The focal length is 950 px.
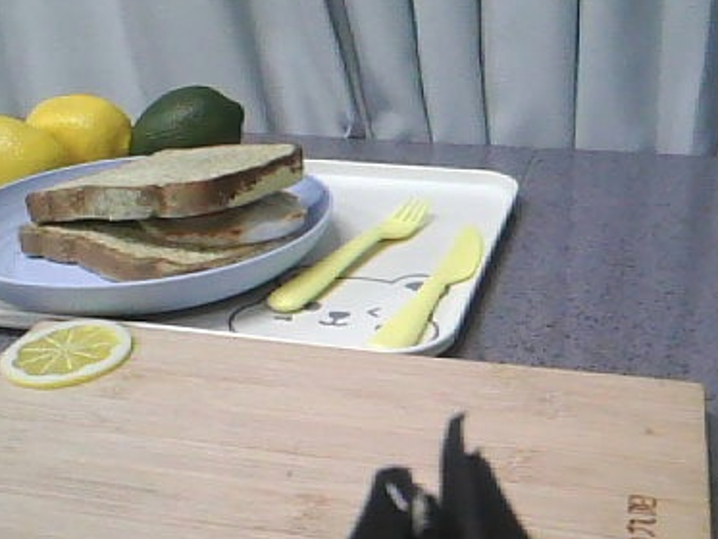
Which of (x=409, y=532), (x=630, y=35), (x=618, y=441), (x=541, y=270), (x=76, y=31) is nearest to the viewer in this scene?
(x=409, y=532)

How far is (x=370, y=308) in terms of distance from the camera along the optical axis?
51.9 centimetres

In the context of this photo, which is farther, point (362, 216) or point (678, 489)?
point (362, 216)

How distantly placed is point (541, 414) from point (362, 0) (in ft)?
1.494

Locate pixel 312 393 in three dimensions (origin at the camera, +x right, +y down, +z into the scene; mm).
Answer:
(-20, 55, 420)

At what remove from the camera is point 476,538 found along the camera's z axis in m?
0.092

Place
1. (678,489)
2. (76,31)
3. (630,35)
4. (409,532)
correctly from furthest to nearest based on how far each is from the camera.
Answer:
1. (76,31)
2. (630,35)
3. (678,489)
4. (409,532)

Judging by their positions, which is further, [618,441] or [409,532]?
[618,441]

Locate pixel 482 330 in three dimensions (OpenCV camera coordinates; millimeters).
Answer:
(65, 32, 498)

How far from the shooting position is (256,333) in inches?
19.68

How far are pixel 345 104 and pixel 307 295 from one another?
31.1cm

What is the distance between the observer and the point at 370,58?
0.773 metres

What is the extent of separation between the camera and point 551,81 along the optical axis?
2.426ft

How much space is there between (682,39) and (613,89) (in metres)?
0.062

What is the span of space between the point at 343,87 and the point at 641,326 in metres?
0.381

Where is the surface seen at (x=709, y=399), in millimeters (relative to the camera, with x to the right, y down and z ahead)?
(161, 60, 427)

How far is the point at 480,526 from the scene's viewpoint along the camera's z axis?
0.094 m

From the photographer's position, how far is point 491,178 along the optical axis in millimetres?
667

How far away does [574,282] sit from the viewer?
0.544 metres

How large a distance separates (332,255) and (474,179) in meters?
0.158

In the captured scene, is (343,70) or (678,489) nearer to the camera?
(678,489)

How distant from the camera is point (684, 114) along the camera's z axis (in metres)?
0.725

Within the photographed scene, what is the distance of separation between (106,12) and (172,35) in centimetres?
6.6
